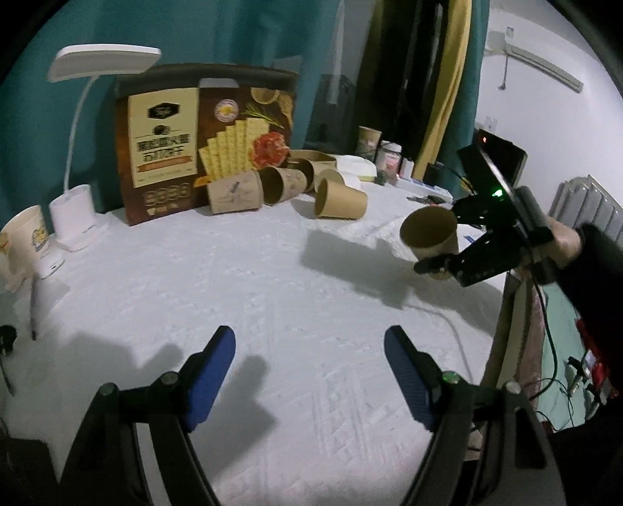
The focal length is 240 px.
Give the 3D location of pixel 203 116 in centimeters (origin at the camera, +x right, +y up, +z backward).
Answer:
(-16.4, 23.1, -29.4)

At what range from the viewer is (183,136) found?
0.29m

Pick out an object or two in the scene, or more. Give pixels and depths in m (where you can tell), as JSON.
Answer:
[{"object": "white desk lamp", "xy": [74, 210]}, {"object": "mug", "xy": [23, 241]}, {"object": "cracker box", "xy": [203, 136], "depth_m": 0.316}]

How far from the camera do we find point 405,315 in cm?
25.9

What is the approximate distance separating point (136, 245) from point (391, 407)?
367 mm

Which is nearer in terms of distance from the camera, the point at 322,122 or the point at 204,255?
the point at 204,255

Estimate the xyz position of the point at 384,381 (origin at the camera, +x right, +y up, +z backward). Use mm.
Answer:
(68, -104, -191)

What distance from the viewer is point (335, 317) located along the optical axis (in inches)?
9.65

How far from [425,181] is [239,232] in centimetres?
59.3

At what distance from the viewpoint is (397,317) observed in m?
0.26

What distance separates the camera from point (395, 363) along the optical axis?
98 millimetres

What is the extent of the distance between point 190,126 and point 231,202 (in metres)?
0.14

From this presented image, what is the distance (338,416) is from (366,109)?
1.35m

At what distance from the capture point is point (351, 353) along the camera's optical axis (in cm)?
21.2

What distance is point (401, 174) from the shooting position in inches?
25.34

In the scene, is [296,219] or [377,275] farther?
[296,219]

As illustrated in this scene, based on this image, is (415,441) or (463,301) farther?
(463,301)

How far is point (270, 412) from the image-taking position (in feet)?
0.51
